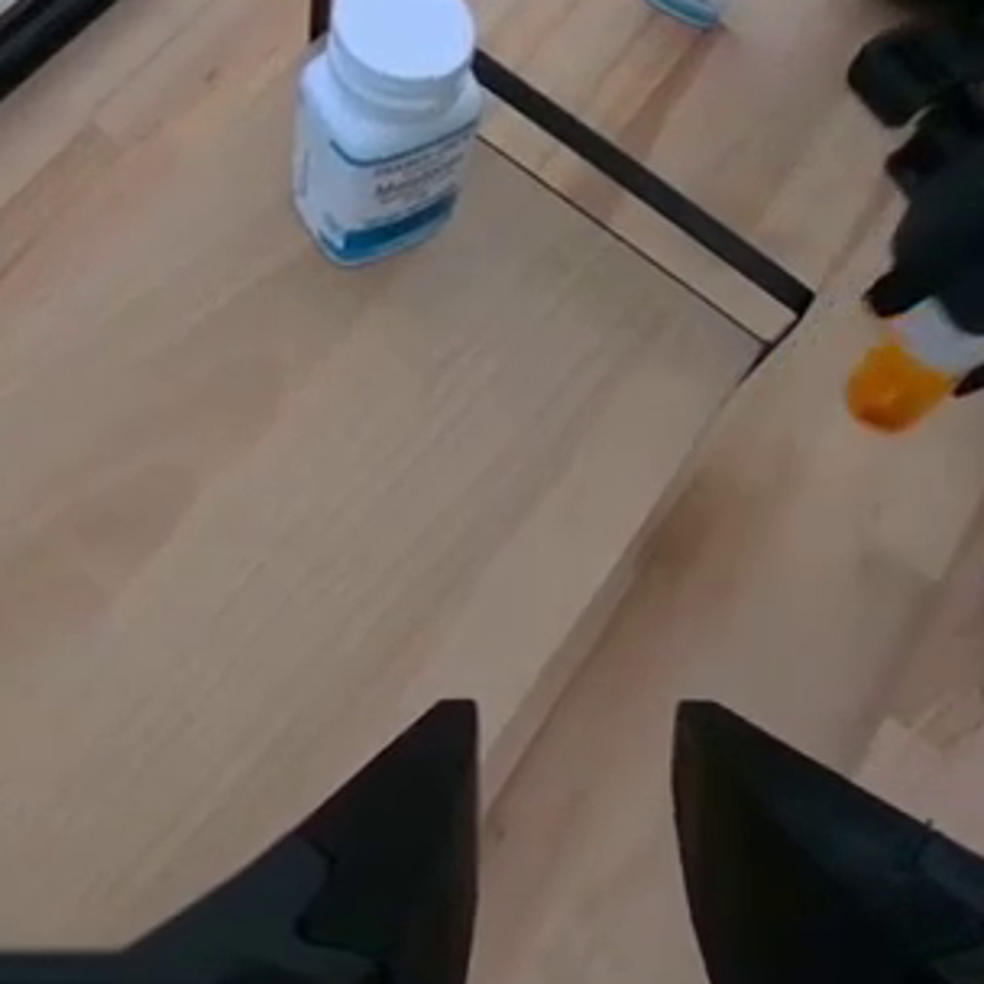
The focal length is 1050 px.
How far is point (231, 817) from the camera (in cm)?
29.3
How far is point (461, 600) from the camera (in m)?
0.325
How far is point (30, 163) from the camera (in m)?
0.501
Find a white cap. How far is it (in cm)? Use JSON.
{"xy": [402, 33], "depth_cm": 28.3}
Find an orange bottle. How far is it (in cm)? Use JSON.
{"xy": [907, 373], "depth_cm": 44.5}
